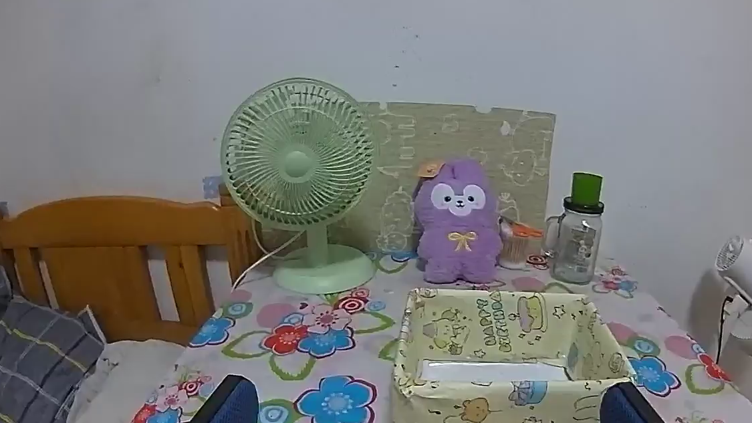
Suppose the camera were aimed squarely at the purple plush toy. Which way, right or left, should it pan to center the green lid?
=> right
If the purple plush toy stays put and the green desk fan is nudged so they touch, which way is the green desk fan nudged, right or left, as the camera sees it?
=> right
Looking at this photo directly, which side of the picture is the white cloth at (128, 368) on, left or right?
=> left
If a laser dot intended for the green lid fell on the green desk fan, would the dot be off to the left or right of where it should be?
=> left
